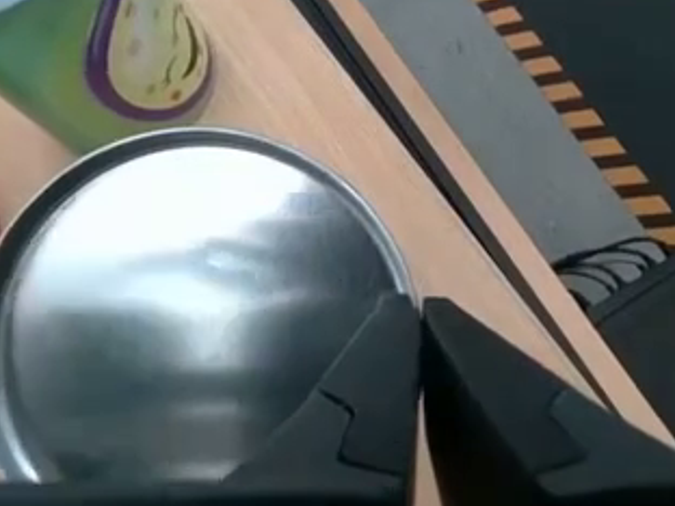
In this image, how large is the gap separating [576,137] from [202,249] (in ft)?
3.978

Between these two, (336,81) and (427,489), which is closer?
(427,489)

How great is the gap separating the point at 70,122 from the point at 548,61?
120.4 cm

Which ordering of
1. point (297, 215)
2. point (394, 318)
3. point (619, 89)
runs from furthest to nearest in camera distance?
point (619, 89) > point (297, 215) > point (394, 318)

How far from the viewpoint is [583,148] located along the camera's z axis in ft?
4.023

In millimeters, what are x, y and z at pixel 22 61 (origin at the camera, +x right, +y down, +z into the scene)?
(-76, -47, 169)

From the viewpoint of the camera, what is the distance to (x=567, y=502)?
0.054 metres

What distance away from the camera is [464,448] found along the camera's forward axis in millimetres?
81

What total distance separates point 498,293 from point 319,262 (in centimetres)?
9.7

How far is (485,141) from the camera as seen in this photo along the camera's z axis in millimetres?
1255

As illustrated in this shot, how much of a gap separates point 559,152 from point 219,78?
109.6 centimetres

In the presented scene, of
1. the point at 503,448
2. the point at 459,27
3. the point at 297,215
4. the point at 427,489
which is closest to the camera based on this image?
the point at 503,448

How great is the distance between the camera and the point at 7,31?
15.7cm

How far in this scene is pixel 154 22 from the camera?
18.9 cm

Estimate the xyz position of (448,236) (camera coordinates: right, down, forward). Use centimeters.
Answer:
(3.3, -0.5, 20.5)

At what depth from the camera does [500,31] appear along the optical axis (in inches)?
51.07

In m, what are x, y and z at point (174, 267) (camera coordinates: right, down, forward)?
(-0.027, 0.002, 0.119)

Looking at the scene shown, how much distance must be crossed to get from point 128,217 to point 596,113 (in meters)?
1.233

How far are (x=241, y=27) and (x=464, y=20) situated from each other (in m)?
1.181

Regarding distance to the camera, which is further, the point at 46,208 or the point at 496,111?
the point at 496,111

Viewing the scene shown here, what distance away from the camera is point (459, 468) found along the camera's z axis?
0.276 feet

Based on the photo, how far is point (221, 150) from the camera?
0.395 ft

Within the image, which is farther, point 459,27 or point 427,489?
point 459,27
